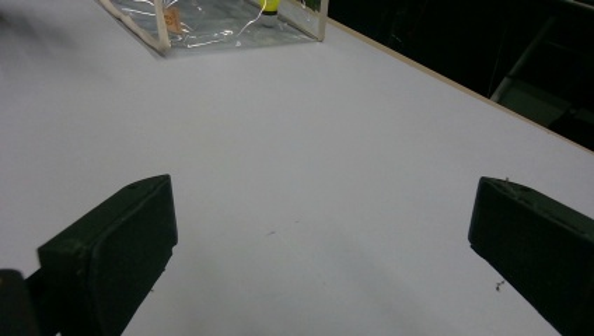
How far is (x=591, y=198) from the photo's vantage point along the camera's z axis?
28.8 centimetres

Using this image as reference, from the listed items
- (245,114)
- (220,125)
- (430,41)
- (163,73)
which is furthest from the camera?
(430,41)

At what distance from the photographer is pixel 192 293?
146 mm

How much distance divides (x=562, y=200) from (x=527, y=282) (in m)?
0.28

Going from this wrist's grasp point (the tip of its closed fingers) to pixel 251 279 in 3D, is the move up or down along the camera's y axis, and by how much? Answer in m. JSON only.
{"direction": "down", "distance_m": 0.051}

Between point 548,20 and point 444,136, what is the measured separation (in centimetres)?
142.1

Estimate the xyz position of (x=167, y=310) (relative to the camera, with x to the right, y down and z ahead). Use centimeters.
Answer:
(-5.9, 6.5, 13.8)

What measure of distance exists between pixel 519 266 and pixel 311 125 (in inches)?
8.70

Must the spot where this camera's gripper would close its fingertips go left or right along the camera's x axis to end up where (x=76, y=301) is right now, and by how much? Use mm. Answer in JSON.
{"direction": "left", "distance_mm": 48}

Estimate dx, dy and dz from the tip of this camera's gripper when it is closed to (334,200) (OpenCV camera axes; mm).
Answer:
(18, 17, 102)

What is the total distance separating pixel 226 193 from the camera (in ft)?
0.65

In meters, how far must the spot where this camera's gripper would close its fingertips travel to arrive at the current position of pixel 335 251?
0.08

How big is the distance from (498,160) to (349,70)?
0.670 feet

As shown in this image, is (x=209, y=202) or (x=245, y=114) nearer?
(x=209, y=202)

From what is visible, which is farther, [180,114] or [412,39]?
[412,39]

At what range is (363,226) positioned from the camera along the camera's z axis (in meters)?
0.20

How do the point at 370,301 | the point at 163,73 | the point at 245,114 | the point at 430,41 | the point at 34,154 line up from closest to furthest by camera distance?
the point at 370,301 → the point at 34,154 → the point at 245,114 → the point at 163,73 → the point at 430,41

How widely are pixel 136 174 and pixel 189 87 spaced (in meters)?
0.12

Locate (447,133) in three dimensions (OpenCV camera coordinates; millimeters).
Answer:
(161, -36, 324)

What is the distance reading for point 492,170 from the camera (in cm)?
28.8

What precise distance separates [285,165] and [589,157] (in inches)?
14.56

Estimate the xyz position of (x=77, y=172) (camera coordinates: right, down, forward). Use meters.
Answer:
(-0.134, 0.003, 0.185)

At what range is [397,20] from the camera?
1.85 metres

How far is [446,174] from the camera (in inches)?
10.54

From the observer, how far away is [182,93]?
0.913 feet

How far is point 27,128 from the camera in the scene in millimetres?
204

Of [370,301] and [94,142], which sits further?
[94,142]
